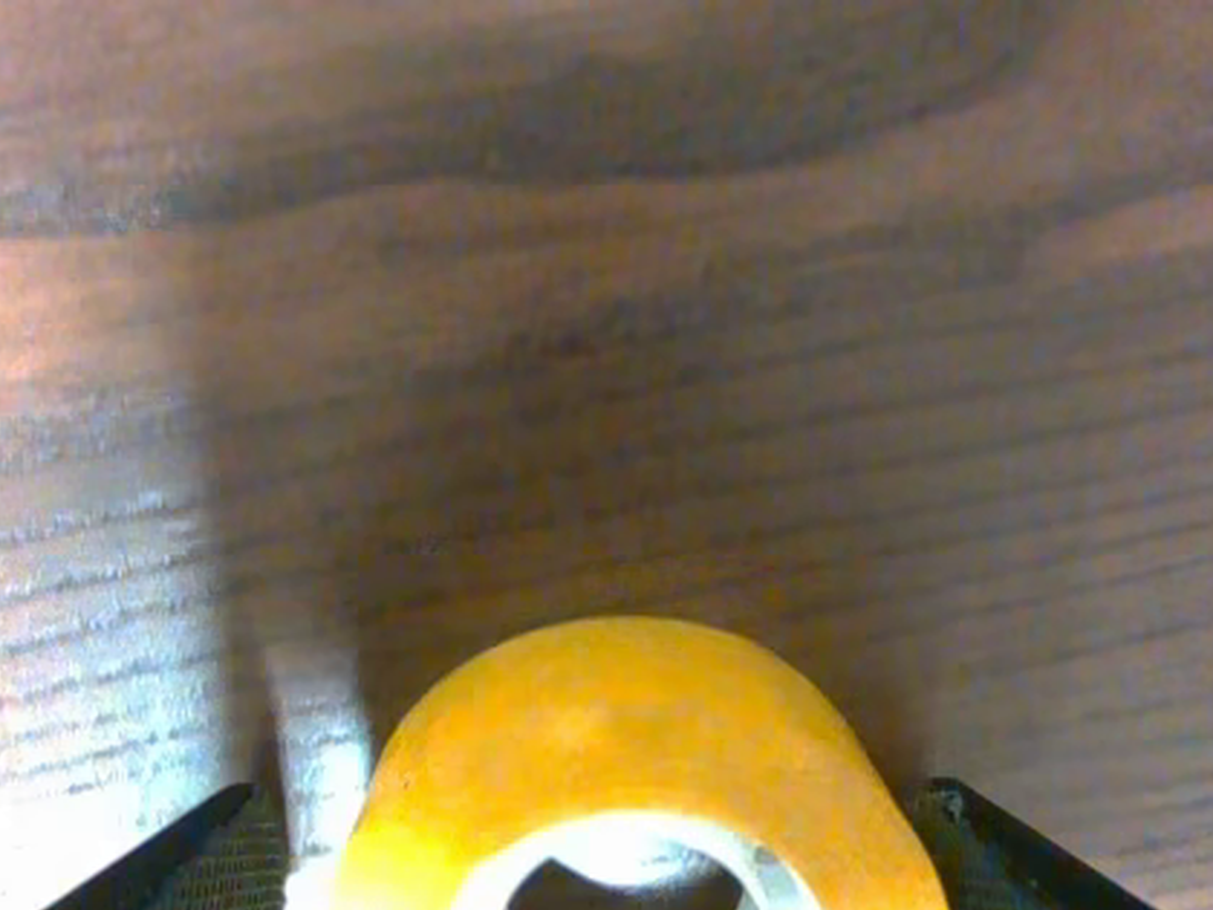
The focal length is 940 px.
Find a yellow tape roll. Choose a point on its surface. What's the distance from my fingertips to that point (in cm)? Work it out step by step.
Where the fingertips would meet: at (578, 860), depth ≈ 9.5 cm
Yellow tape roll: at (636, 723), depth ≈ 7.6 cm
Ahead = object depth − fingertip depth = 7.6 − 9.5 = -1.9 cm
Right of the fingertips ≈ 0.5 cm
Down from the fingertips ≈ -1.8 cm
Distance = √(ahead² + right² + down²) = √((-1.9)² + 0.5² + (-1.8)²) = 2.7 cm
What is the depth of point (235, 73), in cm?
8.0
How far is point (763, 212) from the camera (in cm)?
8.4
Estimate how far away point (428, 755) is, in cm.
8.1
